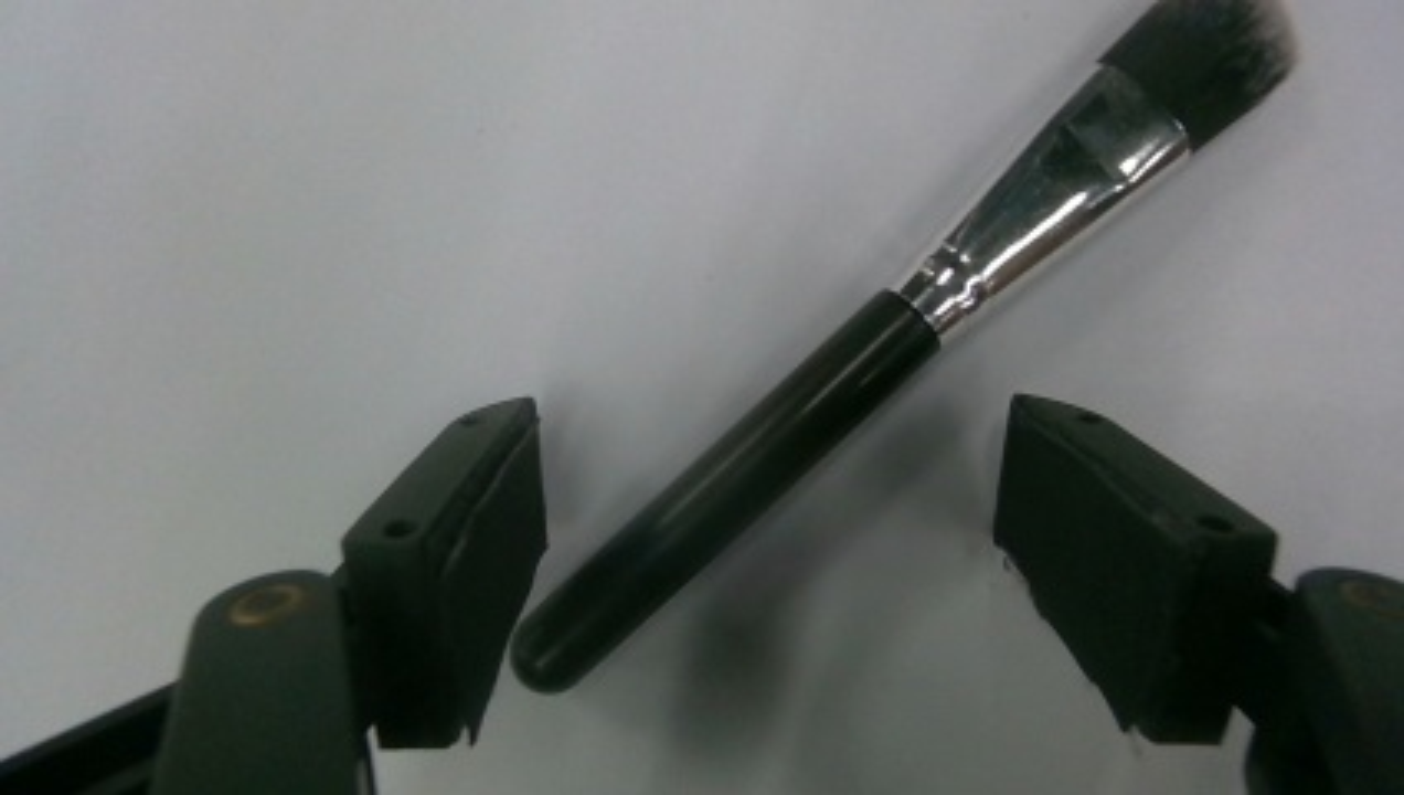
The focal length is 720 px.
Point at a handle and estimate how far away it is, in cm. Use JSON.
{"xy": [865, 359], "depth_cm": 9.8}
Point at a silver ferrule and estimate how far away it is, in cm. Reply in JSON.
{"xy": [1114, 140], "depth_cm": 9.8}
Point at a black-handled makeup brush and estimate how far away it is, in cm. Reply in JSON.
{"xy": [1197, 61], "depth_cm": 9.7}
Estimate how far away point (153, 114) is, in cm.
11.3
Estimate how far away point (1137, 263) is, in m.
0.107
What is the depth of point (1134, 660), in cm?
6.3
